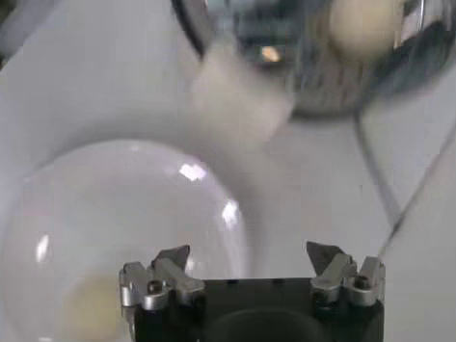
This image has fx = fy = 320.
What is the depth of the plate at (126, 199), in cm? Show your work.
Real size ≈ 30.5 cm
Edges: (6, 313), (213, 175)
Size in the image = sqrt((213 - 6)^2 + (313 - 175)^2) = 249 px
Distance = focal length * real size / size in the image = 320 * 30.5 / 249 = 39.2 cm
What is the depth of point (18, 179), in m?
0.398
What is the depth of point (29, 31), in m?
0.846
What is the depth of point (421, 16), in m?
0.307
